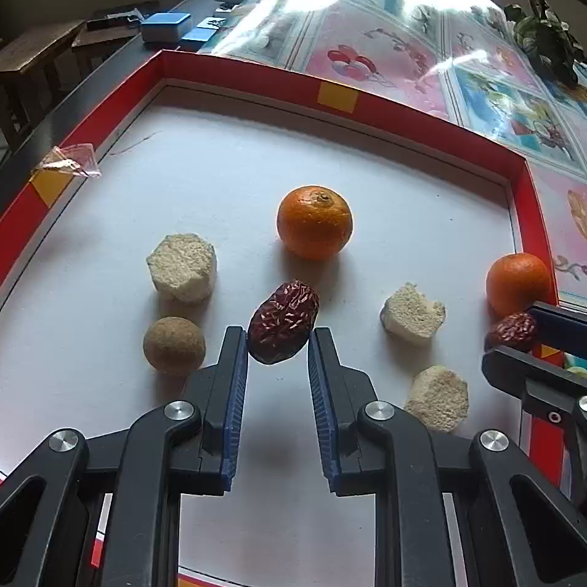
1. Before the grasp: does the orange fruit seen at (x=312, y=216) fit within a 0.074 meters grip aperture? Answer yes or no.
Yes.
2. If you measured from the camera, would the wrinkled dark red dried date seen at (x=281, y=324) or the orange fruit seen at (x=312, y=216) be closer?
The wrinkled dark red dried date.
